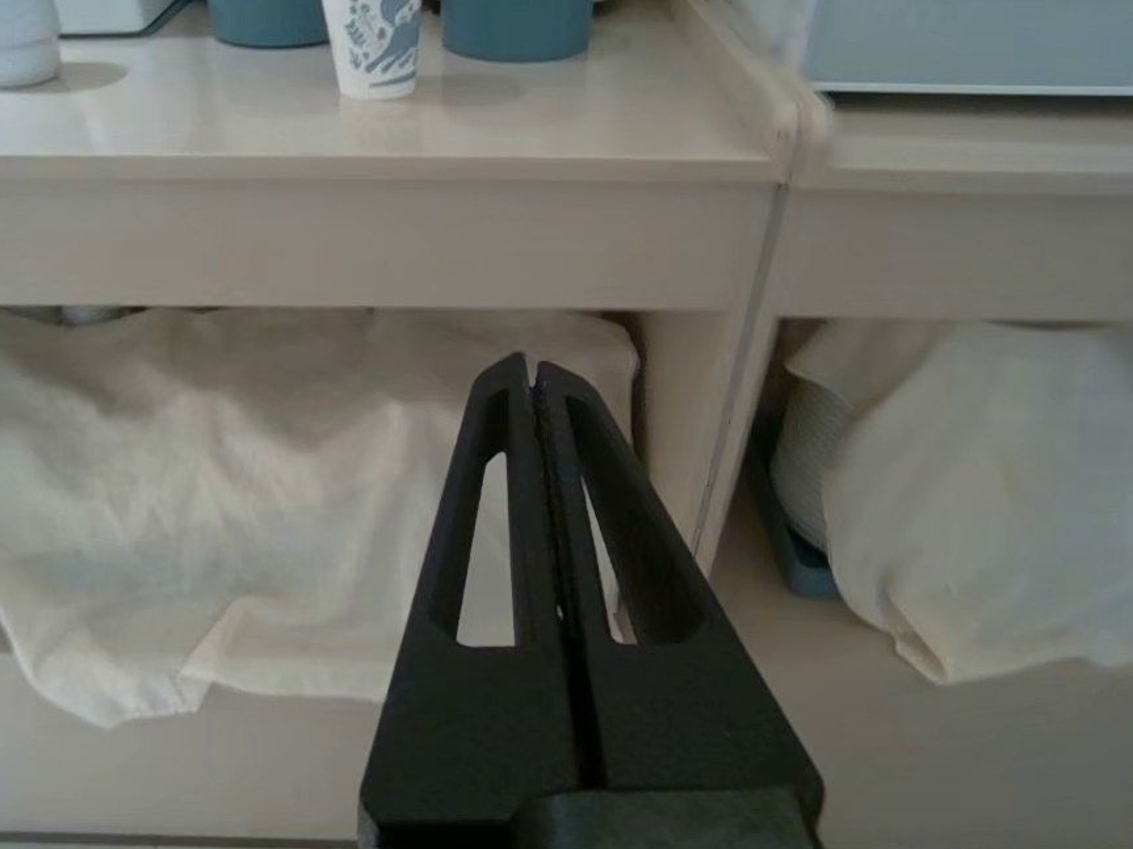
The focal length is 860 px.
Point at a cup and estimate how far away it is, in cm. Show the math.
Location: (368, 21)
Edges: (324, 20), (422, 20)
Size in the image = 422 - 324 = 98 px
Real size ≈ 6.2 cm
Distance from the camera = focal length · real size / size in the image = 860 · 6.2 / 98 = 54.4 cm
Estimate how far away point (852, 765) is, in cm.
89.8
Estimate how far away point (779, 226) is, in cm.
52.0
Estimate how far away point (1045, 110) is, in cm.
56.0
